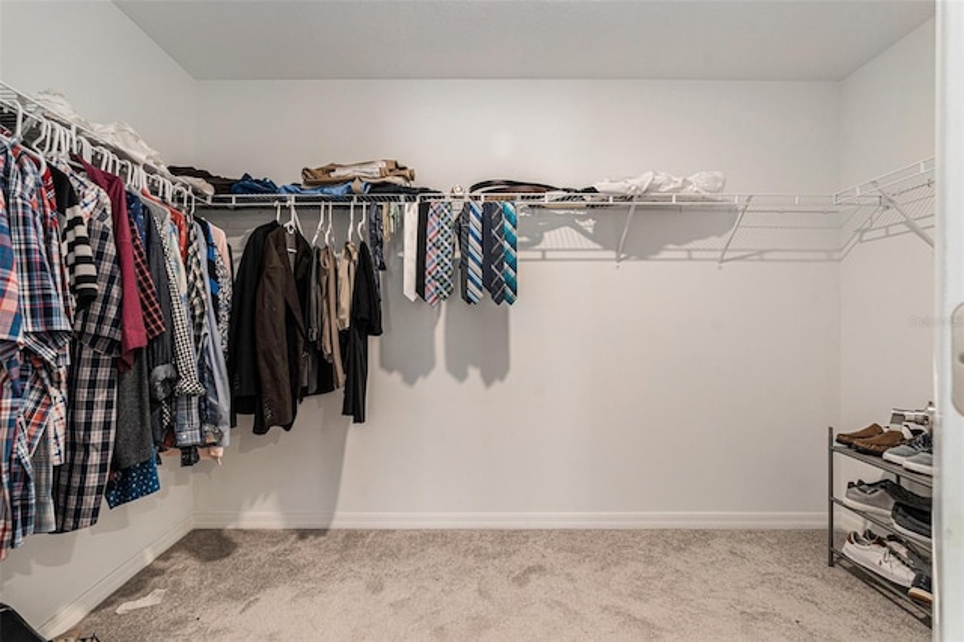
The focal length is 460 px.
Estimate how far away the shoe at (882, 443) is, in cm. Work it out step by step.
Edge pixels: (857, 451), (904, 436)
True size across the view ≈ 21.2 cm
Apparent size = √((904 − 857)² + (451 − 436)²) = 49 px
Depth = focal length × true size ÷ apparent size = 460 × 21.2 ÷ 49 = 199.0 cm
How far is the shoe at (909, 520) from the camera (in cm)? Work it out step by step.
Edge pixels: (894, 503), (930, 542)
True size across the view ≈ 20.4 cm
Apparent size = √((930 − 894)² + (542 − 503)²) = 53 px
Depth = focal length × true size ÷ apparent size = 460 × 20.4 ÷ 53 = 177.1 cm
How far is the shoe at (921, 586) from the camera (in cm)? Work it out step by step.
Edge pixels: (922, 572), (922, 603)
True size across the view ≈ 11.6 cm
Apparent size = 603 − 572 = 31 px
Depth = focal length × true size ÷ apparent size = 460 × 11.6 ÷ 31 = 172.1 cm
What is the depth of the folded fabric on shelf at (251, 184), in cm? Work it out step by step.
Edge pixels: (230, 187), (278, 187)
True size across the view ≈ 24.4 cm
Apparent size = 278 − 230 = 48 px
Depth = focal length × true size ÷ apparent size = 460 × 24.4 ÷ 48 = 233.8 cm
